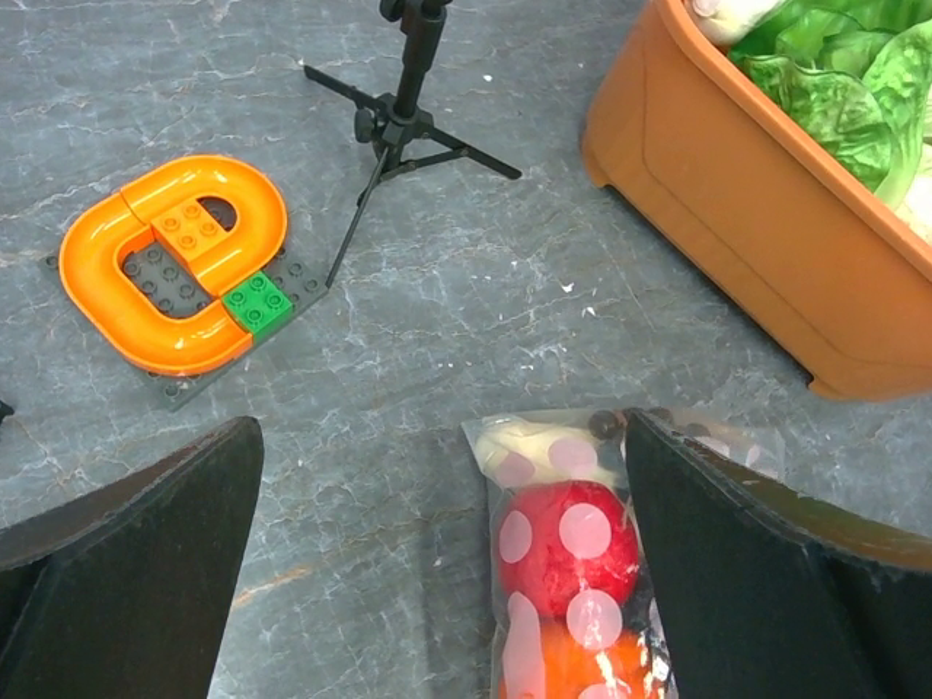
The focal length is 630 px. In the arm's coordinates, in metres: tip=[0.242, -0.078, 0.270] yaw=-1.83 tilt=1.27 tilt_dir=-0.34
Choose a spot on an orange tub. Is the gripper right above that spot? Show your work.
Orange tub: at (788, 233)
Going straight down, the gripper lands at: (340, 534)
Offset right in the image ~ 0.274 m
Offset up in the image ~ 0.185 m
Image right, in the arm's axes = (cos(yaw), sin(yaw)) = (cos(-1.83), sin(-1.83)) = (-0.256, -0.967)
Image up, in the arm's axes = (-sin(yaw), cos(yaw)) = (0.967, -0.256)
Move = offset right * image right + offset up * image up = 0.274 * (-0.256, -0.967) + 0.185 * (0.967, -0.256) = (0.109, -0.312) m
Goal = tip + move = (0.242, -0.078) + (0.109, -0.312) = (0.351, -0.390) m
Distance to move = sqrt(0.109**2 + (-0.312)**2) = 0.330 m
Lined up (within 0.02 m)? 0.330 >= 0.02, so no
